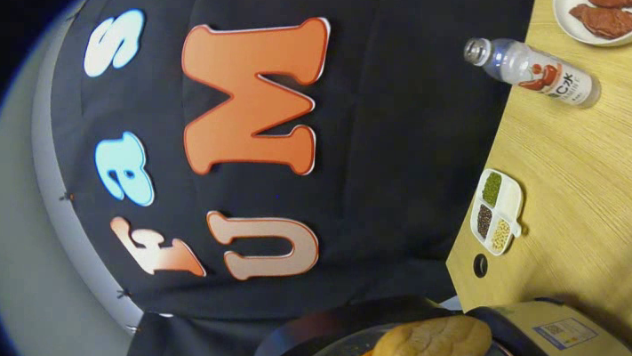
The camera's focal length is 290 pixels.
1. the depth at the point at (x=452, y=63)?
18.9 in.
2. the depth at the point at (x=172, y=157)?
24.9 in.
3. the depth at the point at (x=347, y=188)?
26.1 in.
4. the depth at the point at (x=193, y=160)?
24.8 in.
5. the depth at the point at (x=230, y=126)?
23.4 in.
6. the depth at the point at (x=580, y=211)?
10.0 in.
